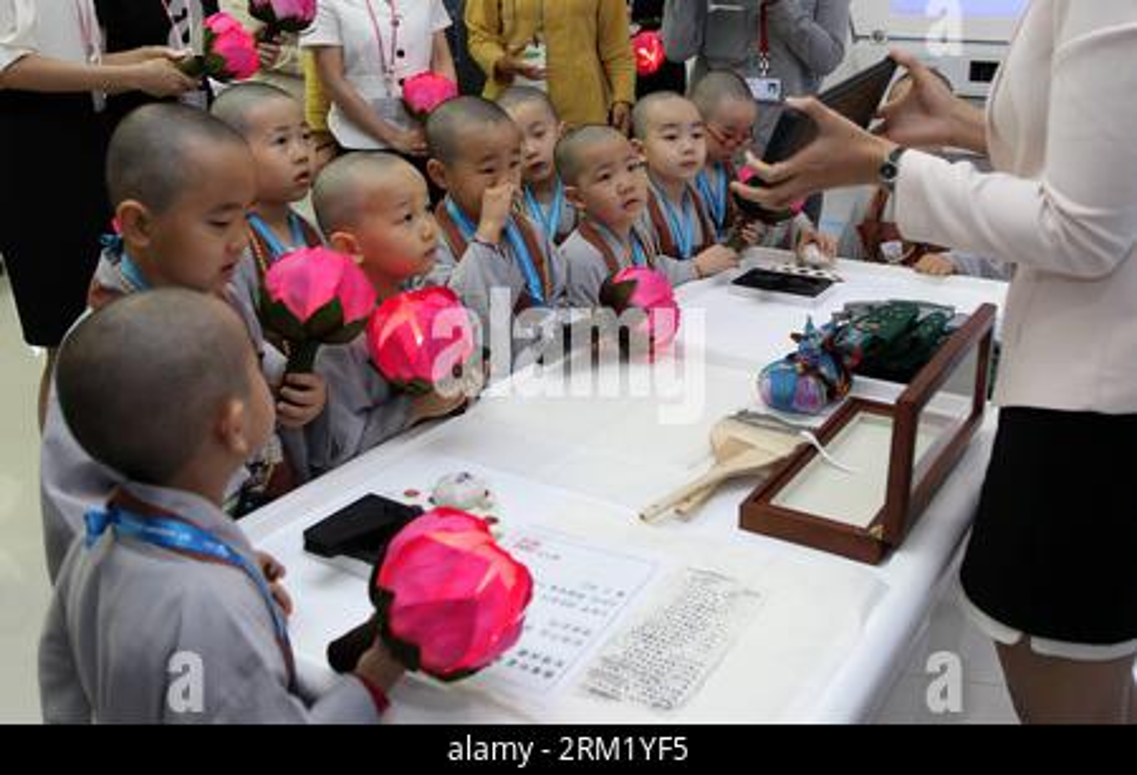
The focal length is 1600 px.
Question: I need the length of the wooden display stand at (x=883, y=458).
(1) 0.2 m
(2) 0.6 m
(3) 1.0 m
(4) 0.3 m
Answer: 4

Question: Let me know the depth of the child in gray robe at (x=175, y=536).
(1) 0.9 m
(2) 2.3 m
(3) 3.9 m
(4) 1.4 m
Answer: 4

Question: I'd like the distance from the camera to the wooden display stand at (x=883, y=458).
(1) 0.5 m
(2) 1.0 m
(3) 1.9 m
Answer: 3

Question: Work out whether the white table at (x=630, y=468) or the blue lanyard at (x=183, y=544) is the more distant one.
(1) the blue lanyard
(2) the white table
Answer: 2

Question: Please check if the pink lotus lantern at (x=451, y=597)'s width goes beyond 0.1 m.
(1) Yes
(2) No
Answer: 1

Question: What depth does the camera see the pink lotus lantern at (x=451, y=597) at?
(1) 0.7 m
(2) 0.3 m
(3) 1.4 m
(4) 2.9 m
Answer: 3

